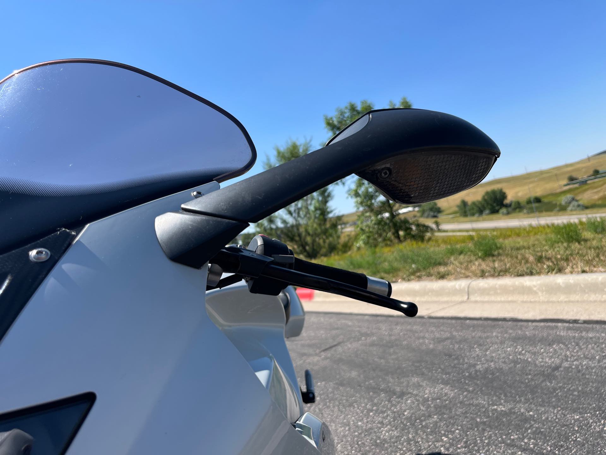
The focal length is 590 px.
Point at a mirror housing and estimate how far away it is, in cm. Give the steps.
Pixel: (355, 150)
Endpoints: (156, 227), (486, 135)
Span in the image = sqrt((486 - 156)^2 + (227 - 135)^2) = 343 px
True span: about 26.7 cm
Depth = focal length * true span / span in the image = 590 * 26.7 / 343 = 45.9 cm
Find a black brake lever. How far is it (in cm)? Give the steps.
Pixel: (291, 276)
Endpoints: (216, 255), (416, 311)
Span in the image = sqrt((416 - 216)^2 + (311 - 255)^2) = 208 px
True span: about 17.2 cm
Depth = focal length * true span / span in the image = 590 * 17.2 / 208 = 48.8 cm
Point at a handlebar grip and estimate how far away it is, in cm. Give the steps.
Pixel: (345, 276)
Endpoints: (295, 263), (391, 290)
Span in the image = sqrt((391 - 295)^2 + (290 - 263)^2) = 100 px
True span: about 9.9 cm
Depth = focal length * true span / span in the image = 590 * 9.9 / 100 = 58.4 cm
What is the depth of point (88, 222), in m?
0.46
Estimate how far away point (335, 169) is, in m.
0.45
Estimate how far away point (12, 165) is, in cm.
49.9
